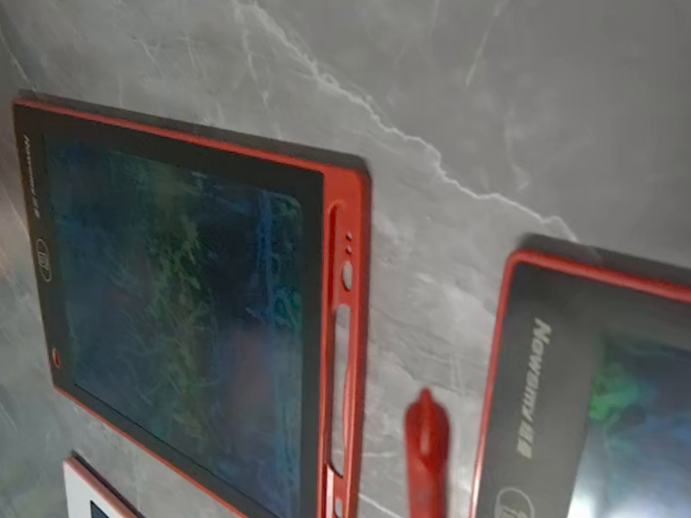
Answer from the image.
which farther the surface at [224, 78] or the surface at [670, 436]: The surface at [224, 78].
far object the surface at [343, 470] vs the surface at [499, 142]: The surface at [343, 470].
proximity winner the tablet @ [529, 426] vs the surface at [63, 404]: The tablet @ [529, 426].
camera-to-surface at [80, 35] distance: 26.7 centimeters.
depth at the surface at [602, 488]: 14.3 centimeters.
